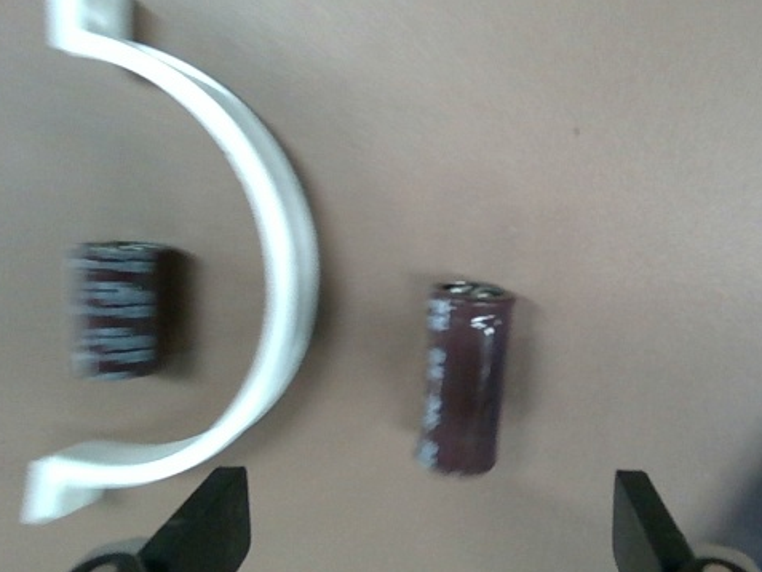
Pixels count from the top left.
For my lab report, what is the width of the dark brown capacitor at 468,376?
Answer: The dark brown capacitor at 468,376: about 1.0 inches.
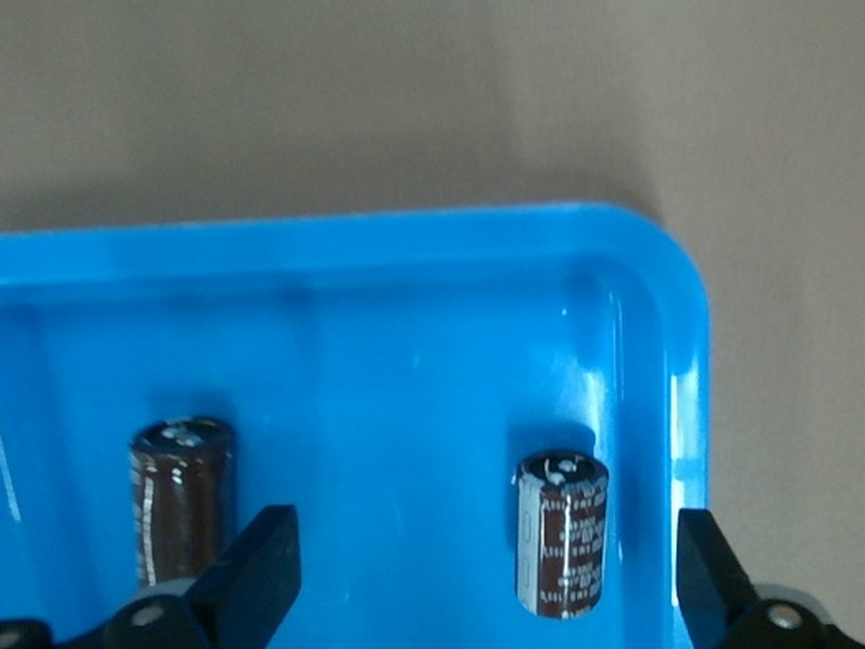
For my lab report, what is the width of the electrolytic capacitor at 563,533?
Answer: The electrolytic capacitor at 563,533: about 1.1 inches.
